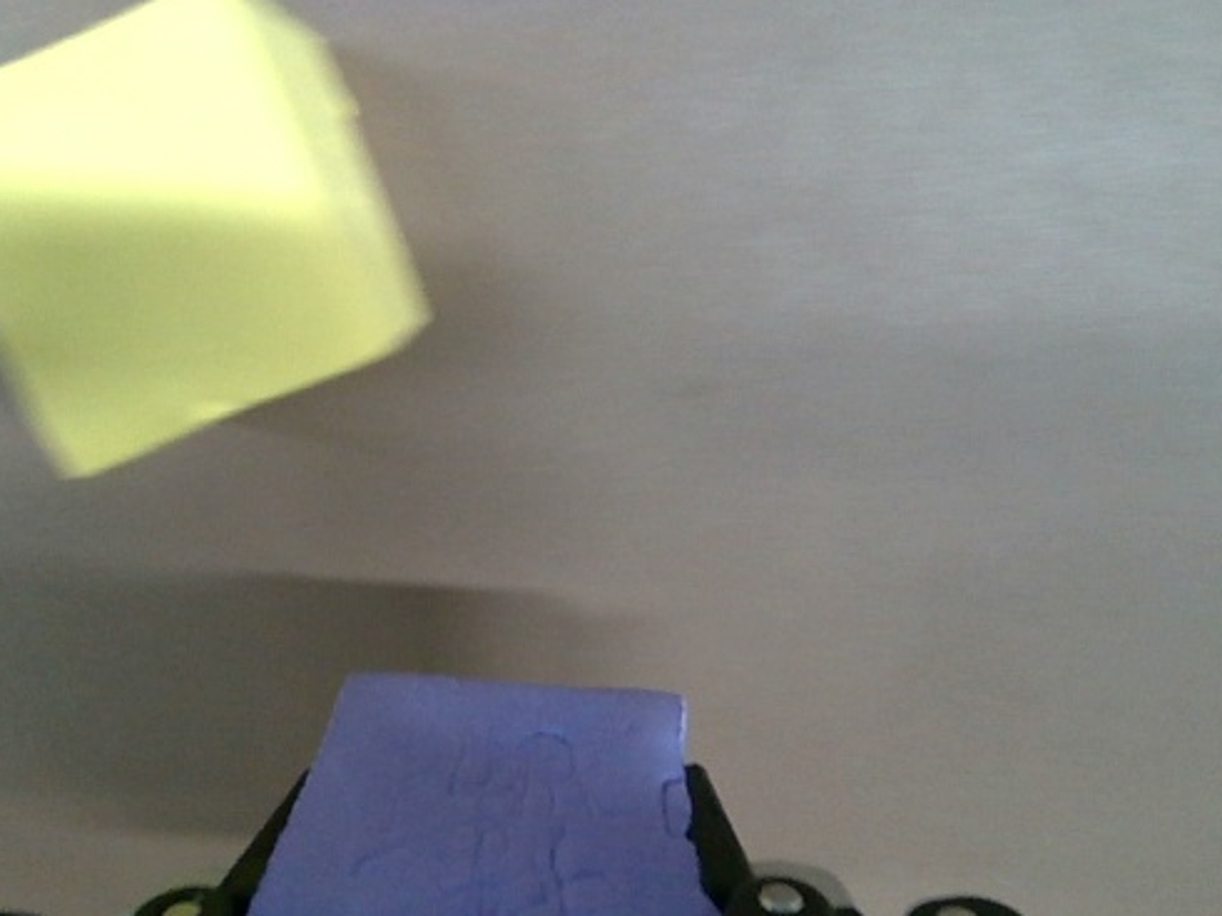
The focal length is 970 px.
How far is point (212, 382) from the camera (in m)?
0.158
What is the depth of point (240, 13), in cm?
14.4
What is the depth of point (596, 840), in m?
0.123
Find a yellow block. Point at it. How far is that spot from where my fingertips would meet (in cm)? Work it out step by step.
Where the fingertips would meet: at (504, 802), depth ≈ 16.4 cm
Yellow block: at (150, 200), depth ≈ 15.0 cm
Ahead = object depth - fingertip depth = 15.0 - 16.4 = -1.4 cm
Right of the fingertips ≈ -5.5 cm
Down from the fingertips ≈ -9.9 cm
Distance = sqrt(ahead^2 + right^2 + down^2) = sqrt((-1.4)^2 + (-5.5)^2 + (-9.9)^2) = 11.4 cm
